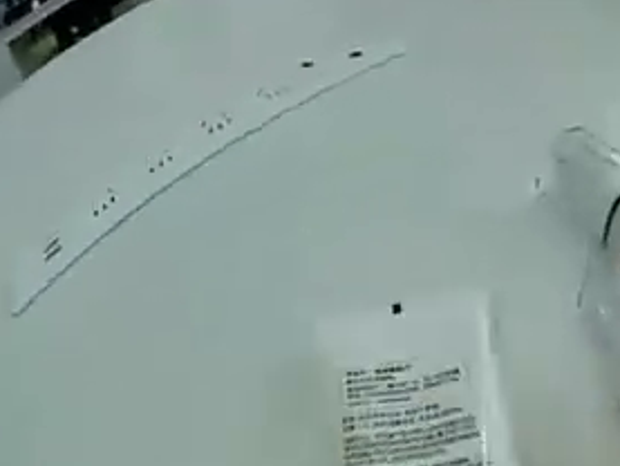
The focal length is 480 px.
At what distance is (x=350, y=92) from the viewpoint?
0.898 feet

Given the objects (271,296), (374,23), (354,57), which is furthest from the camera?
(374,23)

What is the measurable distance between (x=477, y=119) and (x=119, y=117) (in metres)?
0.275

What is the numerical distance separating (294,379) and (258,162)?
5.01 inches

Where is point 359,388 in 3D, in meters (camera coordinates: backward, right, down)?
(-0.144, 0.015, 0.049)

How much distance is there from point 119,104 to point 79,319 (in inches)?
9.07

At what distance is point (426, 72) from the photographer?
272 mm

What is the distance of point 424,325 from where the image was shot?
6.03 inches

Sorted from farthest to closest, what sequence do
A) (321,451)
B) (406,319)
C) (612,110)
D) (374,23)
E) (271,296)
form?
1. (374,23)
2. (612,110)
3. (271,296)
4. (406,319)
5. (321,451)

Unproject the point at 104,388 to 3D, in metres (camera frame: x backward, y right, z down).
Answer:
(-0.177, -0.089, 0.058)

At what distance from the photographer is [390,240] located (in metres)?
0.183

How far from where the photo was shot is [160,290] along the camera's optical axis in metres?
0.203

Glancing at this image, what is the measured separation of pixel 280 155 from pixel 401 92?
3.07 inches

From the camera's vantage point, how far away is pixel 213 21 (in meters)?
0.469

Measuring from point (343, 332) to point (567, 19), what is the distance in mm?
307

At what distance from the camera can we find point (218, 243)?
21.2cm

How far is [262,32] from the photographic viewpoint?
39.4 centimetres

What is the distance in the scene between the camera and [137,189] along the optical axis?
267mm

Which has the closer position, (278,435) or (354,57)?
(278,435)

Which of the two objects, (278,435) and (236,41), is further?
(236,41)

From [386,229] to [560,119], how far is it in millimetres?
113

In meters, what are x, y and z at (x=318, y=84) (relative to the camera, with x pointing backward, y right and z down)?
(-0.292, 0.001, -0.094)

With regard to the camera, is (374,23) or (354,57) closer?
(354,57)
